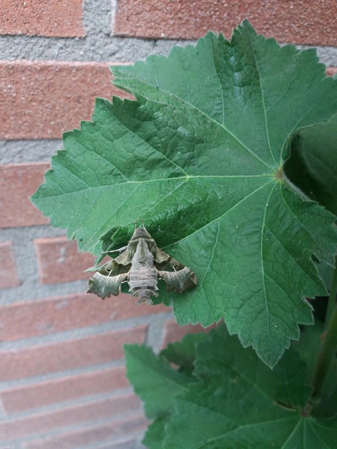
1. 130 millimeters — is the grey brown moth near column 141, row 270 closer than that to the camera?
nope
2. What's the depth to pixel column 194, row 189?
226 millimeters
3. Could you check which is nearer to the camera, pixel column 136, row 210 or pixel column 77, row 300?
pixel column 136, row 210
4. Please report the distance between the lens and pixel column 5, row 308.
308 millimeters
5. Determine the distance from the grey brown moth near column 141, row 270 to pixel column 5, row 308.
117 millimeters
